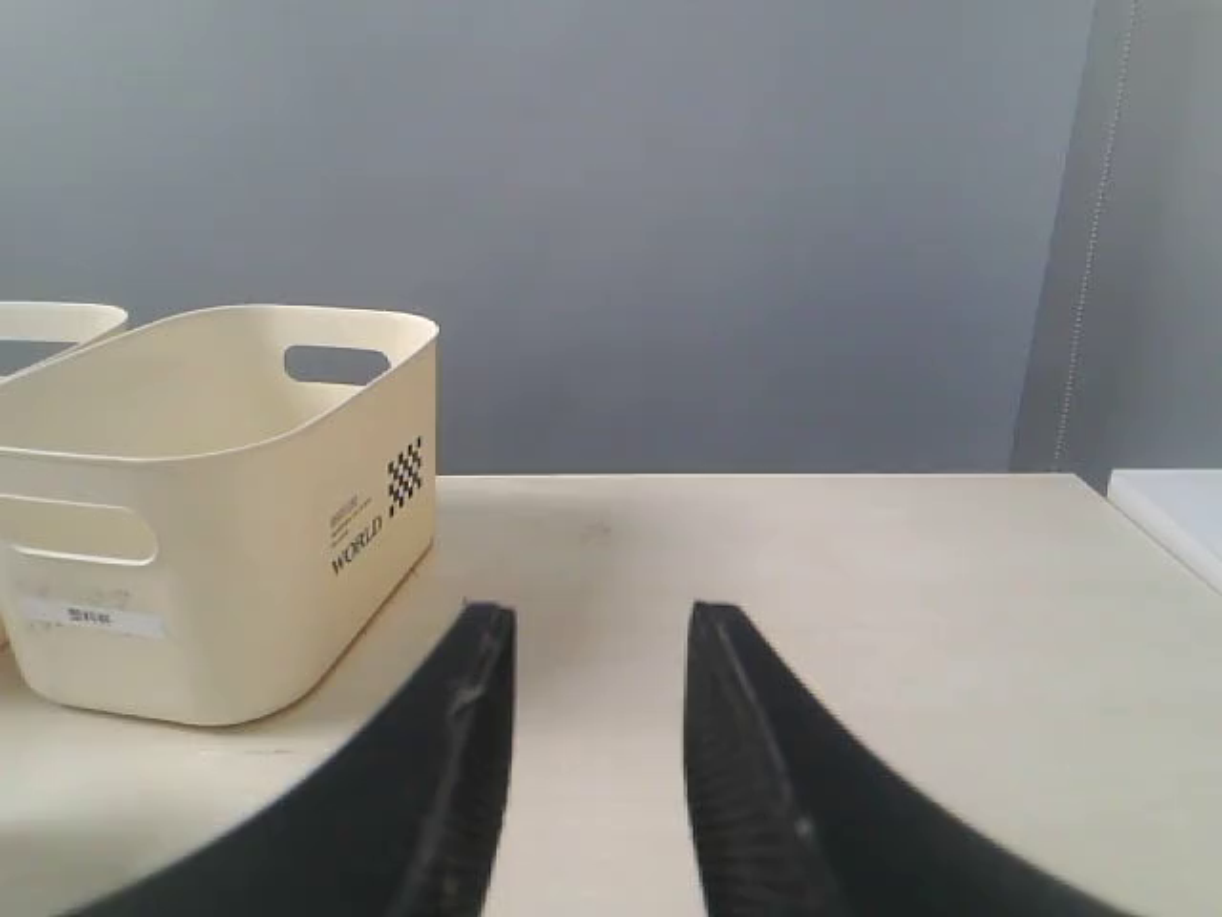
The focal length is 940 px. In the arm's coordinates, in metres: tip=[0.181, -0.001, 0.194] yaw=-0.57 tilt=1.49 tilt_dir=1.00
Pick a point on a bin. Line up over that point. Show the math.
Bin: pixel (220, 497)
Where the gripper would land: below the image
Gap right in the image ≈ -0.159 m
Gap up in the image ≈ 0.250 m
Image right, in the arm's axes = (cos(yaw), sin(yaw)) = (cos(-0.57), sin(-0.57)) = (0.842, -0.540)
Image up, in the arm's axes = (-sin(yaw), cos(yaw)) = (0.540, 0.842)
Move = gap right × image right + gap up × image up = -0.159 × (0.842, -0.540) + 0.250 × (0.540, 0.842) = (0.001, 0.296) m
Target = tip + move = (0.181, -0.001) + (0.001, 0.296) = (0.182, 0.295) m
Length of the move = √(0.001² + 0.296²) = 0.296 m
Already lined up (within 0.02 m)? 0.296 ≥ 0.02, so no
